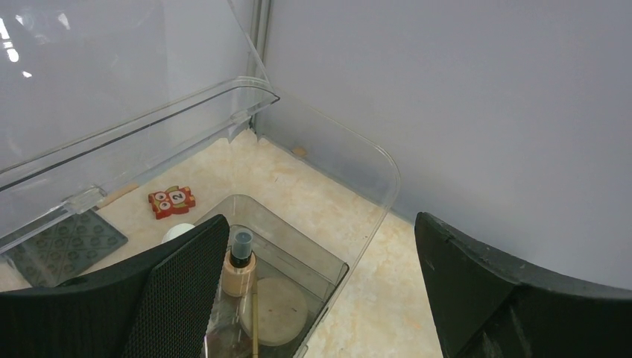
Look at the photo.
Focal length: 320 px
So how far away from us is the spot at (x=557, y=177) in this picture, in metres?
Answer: 0.566
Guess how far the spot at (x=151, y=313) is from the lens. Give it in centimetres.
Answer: 8.2
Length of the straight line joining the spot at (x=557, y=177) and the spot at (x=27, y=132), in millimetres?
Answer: 823
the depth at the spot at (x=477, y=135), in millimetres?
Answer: 598
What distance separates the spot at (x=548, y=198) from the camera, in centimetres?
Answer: 59.1
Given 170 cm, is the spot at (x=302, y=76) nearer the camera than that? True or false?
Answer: true
